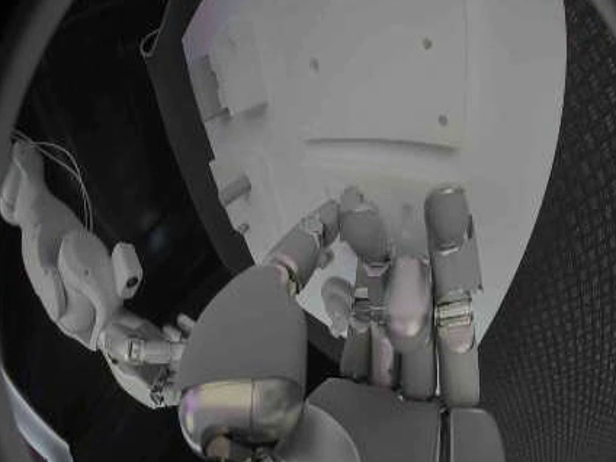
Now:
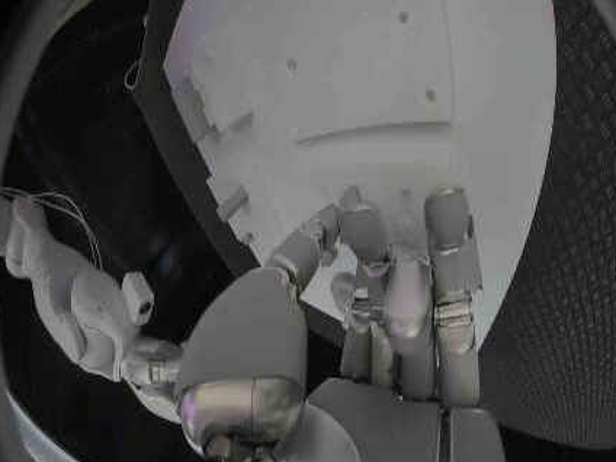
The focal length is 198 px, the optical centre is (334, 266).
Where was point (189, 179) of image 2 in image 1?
[191, 159]
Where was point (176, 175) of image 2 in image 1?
[179, 152]
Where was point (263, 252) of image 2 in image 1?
[259, 245]
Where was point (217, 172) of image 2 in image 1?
[221, 156]
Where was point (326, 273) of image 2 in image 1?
[321, 275]
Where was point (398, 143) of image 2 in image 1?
[406, 159]
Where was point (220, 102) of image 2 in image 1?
[236, 87]
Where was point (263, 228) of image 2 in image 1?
[261, 220]
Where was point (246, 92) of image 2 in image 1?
[263, 82]
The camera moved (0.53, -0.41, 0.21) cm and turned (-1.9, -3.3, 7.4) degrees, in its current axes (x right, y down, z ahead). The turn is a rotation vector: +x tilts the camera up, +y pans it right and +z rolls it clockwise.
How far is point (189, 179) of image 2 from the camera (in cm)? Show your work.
Match in image 1: (191, 159)
Lens distortion: too large to triangulate
Depth by eye: about 31.5 cm
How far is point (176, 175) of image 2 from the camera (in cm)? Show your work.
Match in image 1: (179, 152)
Lens distortion: too large to triangulate
Depth by eye: about 34.3 cm
